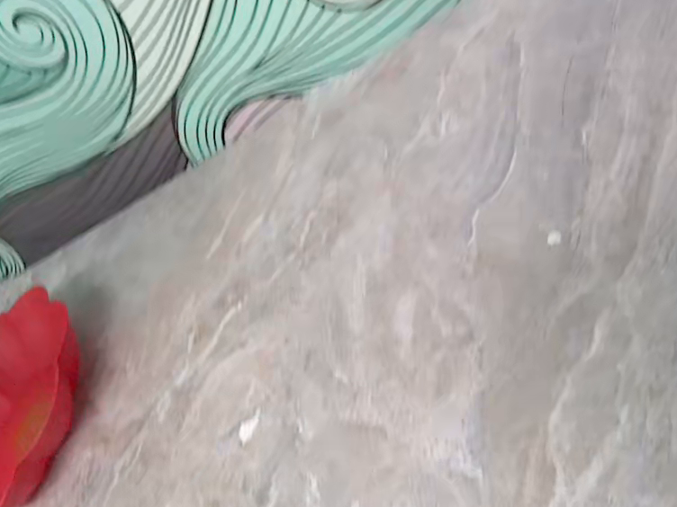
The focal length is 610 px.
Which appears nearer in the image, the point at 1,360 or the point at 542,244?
the point at 542,244

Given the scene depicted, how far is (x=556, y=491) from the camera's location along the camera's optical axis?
28.6 cm

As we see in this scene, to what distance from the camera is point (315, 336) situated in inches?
17.26

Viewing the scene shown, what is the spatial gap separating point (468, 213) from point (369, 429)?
148mm

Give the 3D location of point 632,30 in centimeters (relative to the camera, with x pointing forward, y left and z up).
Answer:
(39.4, -19.1, 13.3)

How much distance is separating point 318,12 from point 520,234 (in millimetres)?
308

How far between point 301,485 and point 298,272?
0.530 ft

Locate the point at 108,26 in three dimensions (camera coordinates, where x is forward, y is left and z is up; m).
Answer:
(0.598, 0.212, 0.196)

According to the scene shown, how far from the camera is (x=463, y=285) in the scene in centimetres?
37.9

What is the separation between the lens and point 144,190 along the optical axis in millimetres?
758

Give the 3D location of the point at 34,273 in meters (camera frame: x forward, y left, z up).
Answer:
(0.818, 0.394, -0.028)

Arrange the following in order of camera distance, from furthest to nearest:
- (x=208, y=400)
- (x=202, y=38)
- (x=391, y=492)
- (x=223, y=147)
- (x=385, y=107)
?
(x=223, y=147), (x=202, y=38), (x=385, y=107), (x=208, y=400), (x=391, y=492)

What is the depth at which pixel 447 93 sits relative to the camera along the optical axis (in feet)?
1.562

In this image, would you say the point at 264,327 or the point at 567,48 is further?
the point at 264,327

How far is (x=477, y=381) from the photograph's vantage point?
0.340 m

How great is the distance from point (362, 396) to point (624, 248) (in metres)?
0.177

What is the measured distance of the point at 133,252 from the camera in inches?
26.51

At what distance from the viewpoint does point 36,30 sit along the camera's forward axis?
0.605 meters

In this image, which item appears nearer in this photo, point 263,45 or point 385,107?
point 385,107

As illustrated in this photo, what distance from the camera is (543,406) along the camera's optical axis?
1.016 ft

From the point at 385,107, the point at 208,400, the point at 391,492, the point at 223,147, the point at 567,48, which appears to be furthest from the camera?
the point at 223,147

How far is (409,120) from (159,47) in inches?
10.67

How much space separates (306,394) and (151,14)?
370 mm
